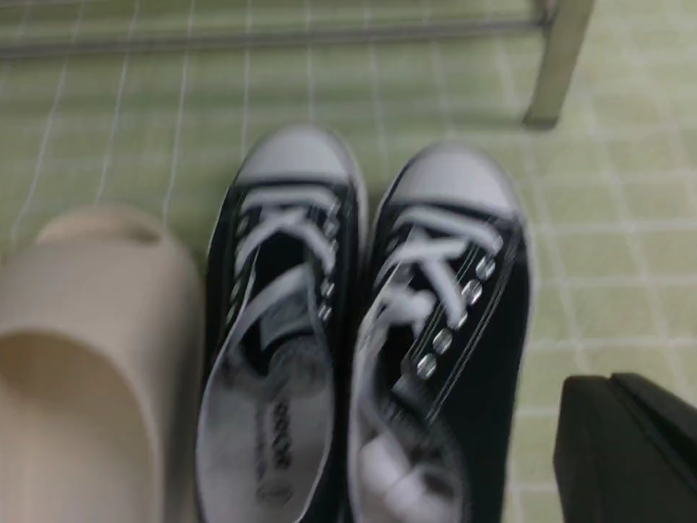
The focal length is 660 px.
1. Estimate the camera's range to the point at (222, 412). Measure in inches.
12 in.
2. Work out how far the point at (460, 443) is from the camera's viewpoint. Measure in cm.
30 cm.
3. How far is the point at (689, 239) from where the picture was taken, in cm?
42 cm.
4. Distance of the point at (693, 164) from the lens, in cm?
46 cm.
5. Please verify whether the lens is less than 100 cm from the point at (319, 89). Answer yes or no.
Yes.
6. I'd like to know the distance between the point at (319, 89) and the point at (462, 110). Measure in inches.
5 in.
